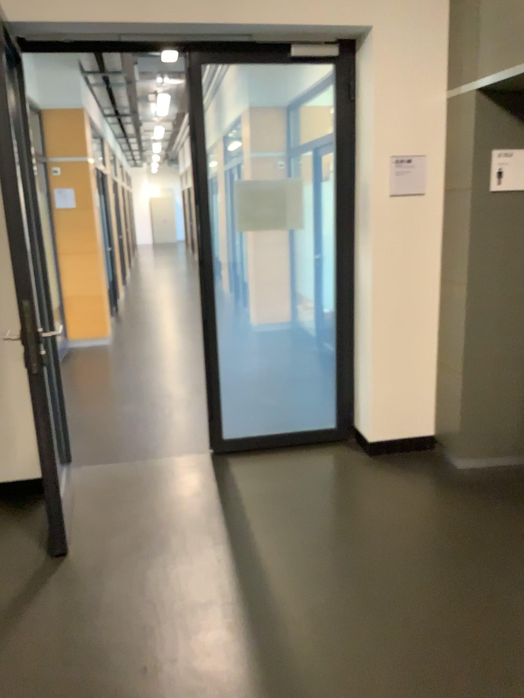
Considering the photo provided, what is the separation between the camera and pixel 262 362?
3.71m

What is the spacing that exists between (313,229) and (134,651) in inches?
97.1

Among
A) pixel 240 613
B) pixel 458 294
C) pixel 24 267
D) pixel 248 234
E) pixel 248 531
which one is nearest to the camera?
pixel 240 613

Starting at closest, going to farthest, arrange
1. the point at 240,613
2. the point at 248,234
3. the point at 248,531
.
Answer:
the point at 240,613 < the point at 248,531 < the point at 248,234

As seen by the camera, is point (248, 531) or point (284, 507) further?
point (284, 507)

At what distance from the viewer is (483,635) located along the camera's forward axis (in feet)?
7.07

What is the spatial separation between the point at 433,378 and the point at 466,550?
1219mm

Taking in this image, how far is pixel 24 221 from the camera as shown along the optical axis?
2.42 meters

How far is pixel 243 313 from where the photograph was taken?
144 inches

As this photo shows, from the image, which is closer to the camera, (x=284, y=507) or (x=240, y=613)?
(x=240, y=613)

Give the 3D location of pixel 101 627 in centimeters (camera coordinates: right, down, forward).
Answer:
(-62, 110, 227)

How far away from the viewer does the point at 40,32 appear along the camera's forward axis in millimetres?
2865

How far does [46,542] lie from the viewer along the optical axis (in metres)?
2.73

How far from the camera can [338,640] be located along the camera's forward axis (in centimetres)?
216

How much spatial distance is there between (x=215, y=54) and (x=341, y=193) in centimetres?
105

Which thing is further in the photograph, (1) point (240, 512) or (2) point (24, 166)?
(1) point (240, 512)

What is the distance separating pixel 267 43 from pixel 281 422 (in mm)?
2253

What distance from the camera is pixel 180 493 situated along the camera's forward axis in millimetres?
3285

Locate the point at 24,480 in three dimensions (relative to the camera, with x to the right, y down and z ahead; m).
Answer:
(-1.35, 0.79, 3.35)

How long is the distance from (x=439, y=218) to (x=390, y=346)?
80 centimetres

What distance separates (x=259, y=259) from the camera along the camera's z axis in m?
3.59

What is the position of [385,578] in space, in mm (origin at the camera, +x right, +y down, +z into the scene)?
(526, 1005, 2496)

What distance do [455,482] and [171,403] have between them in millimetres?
2315
